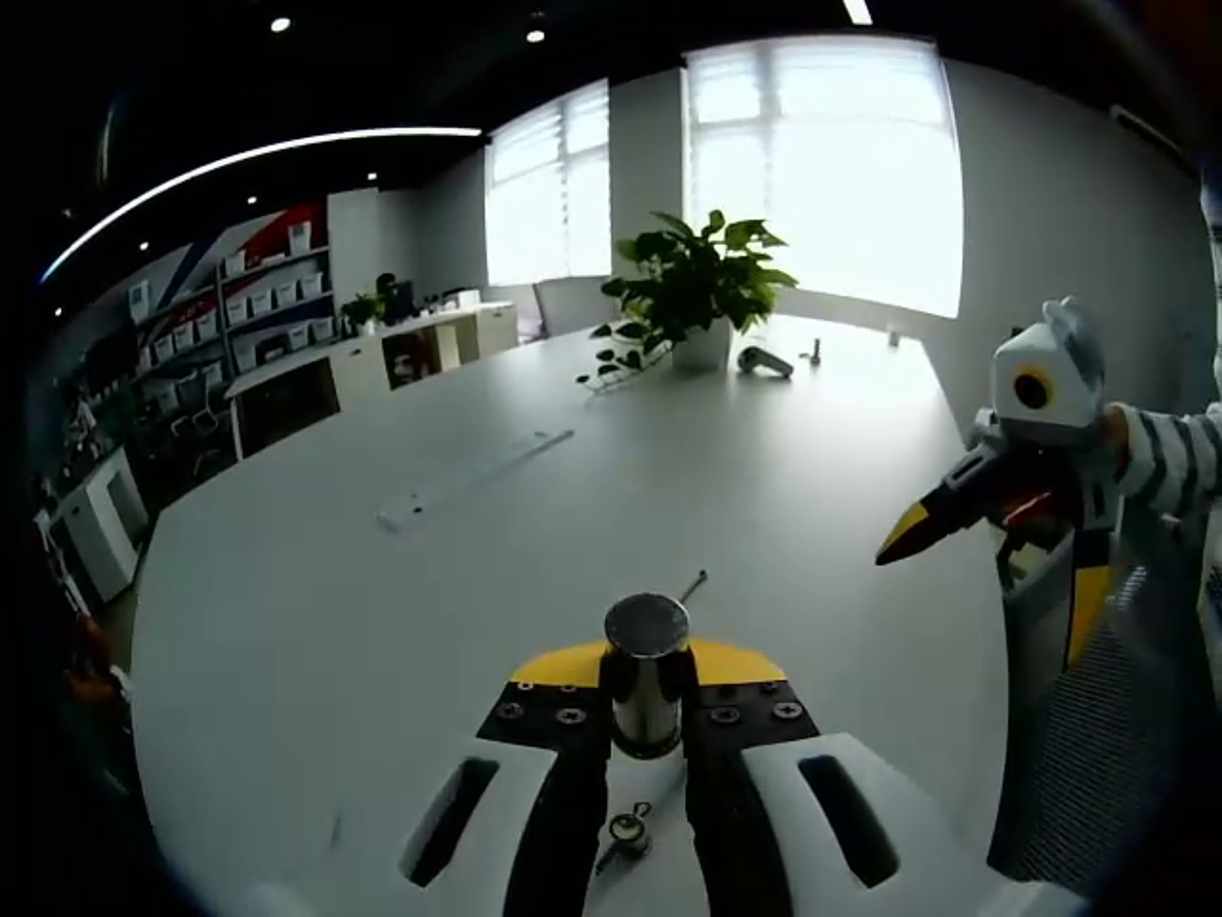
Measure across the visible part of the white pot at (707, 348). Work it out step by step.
Actual span ≈ 11.8 cm
Edges: (676, 344), (730, 344)
Span in the image = 730 - 676 = 54 px
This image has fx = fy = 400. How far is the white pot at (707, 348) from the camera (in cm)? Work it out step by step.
Distance from the camera = focal length · actual span / span in the image = 400 · 11.8 / 54 = 87.4 cm
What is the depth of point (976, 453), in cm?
20.4
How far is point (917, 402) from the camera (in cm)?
71.8
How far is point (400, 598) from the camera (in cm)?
29.0
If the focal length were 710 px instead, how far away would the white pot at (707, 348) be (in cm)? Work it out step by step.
Distance from the camera = focal length · actual span / span in the image = 710 · 11.8 / 54 = 155.1 cm
